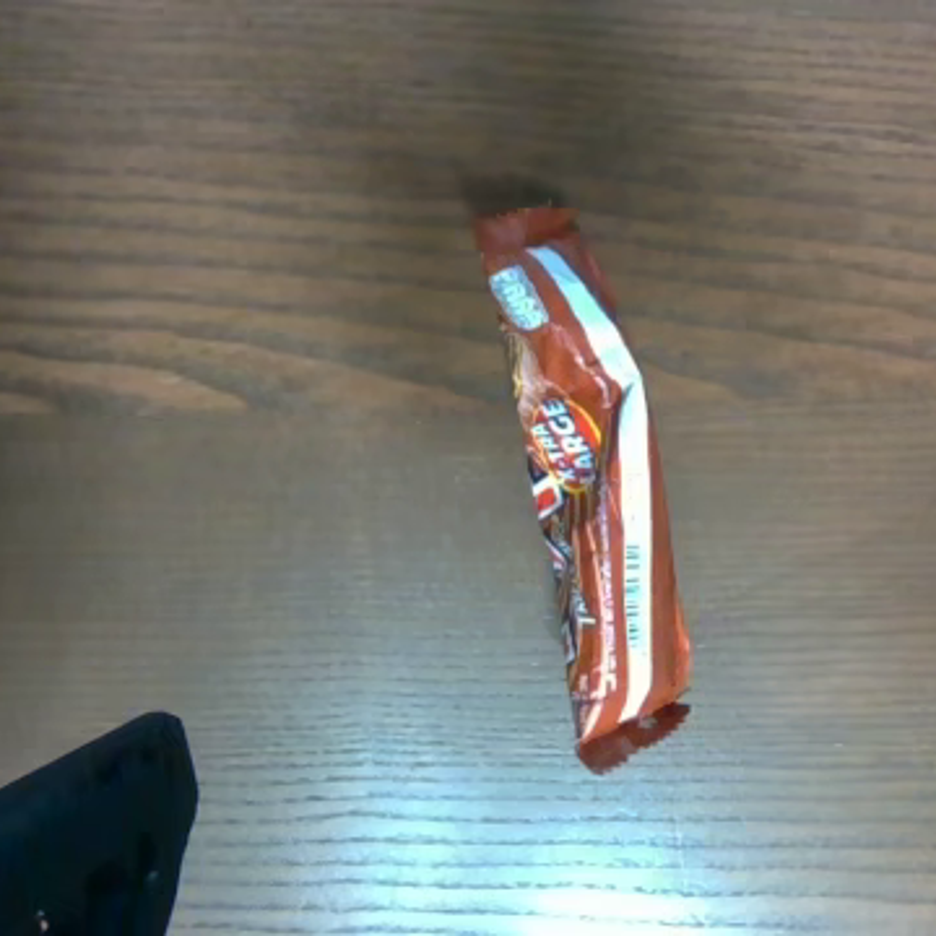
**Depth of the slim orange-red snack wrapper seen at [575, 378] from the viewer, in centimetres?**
25.8 centimetres.

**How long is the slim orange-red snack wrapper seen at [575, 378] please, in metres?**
0.169 metres.

